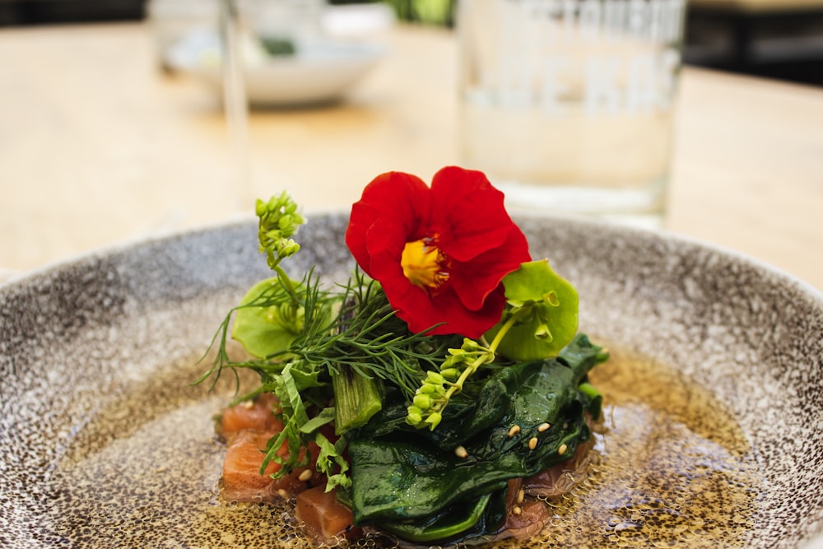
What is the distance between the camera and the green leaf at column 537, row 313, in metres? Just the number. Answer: 0.322
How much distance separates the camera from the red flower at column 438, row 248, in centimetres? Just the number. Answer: 31.8
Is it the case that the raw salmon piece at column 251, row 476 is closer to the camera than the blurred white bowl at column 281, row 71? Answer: yes
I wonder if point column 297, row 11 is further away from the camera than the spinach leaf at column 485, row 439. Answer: yes
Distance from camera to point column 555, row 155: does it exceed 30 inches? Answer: no
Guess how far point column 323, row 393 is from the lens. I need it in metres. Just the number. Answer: 0.320
